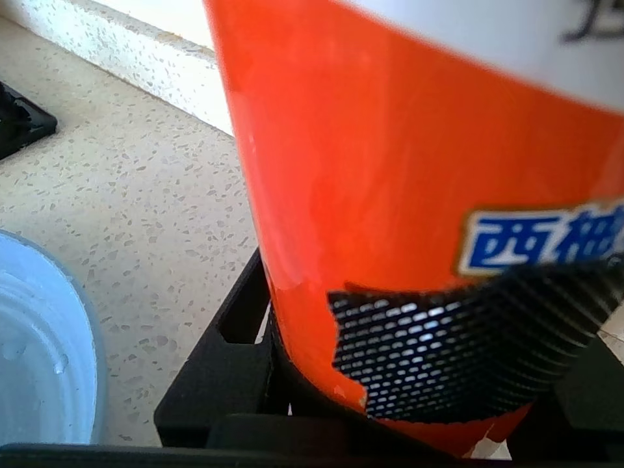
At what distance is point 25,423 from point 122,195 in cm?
11.8

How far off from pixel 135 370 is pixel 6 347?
0.159 feet

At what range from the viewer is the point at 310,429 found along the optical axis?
66 mm

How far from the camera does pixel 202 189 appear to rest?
23.1cm

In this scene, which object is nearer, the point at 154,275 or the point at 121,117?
the point at 154,275

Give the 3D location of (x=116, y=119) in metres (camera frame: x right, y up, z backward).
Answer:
(-0.122, 0.072, -0.279)

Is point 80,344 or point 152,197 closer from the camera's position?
point 80,344

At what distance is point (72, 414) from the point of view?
0.476 ft

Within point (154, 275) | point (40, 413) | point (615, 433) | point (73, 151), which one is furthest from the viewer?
point (73, 151)

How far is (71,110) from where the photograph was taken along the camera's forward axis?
28.9cm

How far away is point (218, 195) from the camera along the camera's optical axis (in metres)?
0.228

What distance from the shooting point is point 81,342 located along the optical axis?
15.1 cm

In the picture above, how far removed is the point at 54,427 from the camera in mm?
143

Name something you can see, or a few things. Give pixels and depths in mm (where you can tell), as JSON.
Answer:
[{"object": "light-blue plate", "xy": [4, 344], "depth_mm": 168}, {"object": "orange detergent bottle", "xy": [389, 163]}]

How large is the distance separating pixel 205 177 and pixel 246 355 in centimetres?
17.0

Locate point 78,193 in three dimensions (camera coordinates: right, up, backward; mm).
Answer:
(-121, 21, -232)

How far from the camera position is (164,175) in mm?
241

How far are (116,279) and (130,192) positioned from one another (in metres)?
0.057
